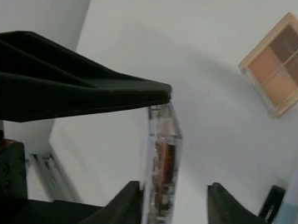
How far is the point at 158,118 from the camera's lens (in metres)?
0.14

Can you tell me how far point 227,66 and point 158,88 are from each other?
0.696 feet

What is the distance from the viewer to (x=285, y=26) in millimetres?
287

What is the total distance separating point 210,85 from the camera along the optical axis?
0.36m

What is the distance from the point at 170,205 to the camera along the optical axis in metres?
0.13

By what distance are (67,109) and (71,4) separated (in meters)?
0.63

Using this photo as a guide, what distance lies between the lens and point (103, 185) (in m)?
0.52

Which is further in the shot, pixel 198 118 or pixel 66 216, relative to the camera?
pixel 198 118

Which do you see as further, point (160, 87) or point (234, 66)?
point (234, 66)

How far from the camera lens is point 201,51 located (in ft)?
1.24

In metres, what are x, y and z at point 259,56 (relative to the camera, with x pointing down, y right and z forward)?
(-0.052, 0.104, 0.306)

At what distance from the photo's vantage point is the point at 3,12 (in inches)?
25.85

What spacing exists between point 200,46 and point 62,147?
0.39 meters

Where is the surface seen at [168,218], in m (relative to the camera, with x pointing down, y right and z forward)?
(0.043, 0.008, 0.130)

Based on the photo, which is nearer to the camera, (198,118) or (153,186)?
(153,186)

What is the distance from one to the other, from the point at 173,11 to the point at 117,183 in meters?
0.25

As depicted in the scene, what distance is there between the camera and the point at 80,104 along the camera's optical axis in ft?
0.43

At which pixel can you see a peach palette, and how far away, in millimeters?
[287, 63], 281 millimeters
